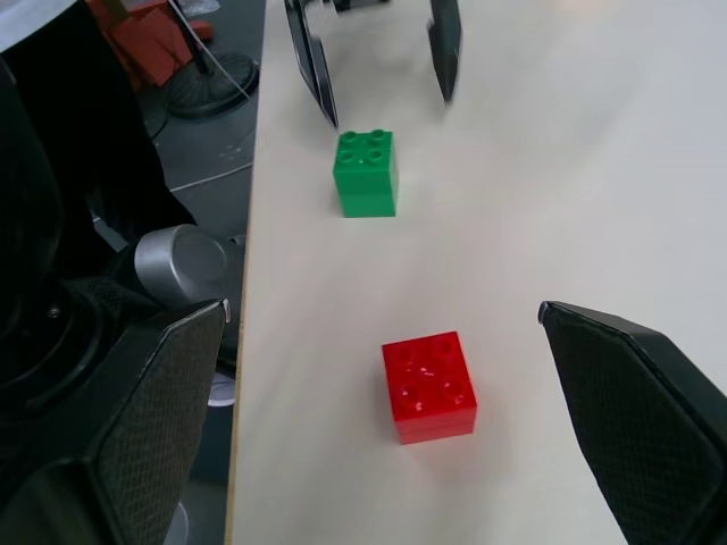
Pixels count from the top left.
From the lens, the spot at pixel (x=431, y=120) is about 0.308m away.
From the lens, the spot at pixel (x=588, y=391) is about 0.082m away.
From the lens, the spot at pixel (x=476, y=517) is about 0.172m away.
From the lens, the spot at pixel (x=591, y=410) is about 0.082m away.
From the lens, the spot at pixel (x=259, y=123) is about 0.356m away.
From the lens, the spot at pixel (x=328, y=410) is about 0.207m away.
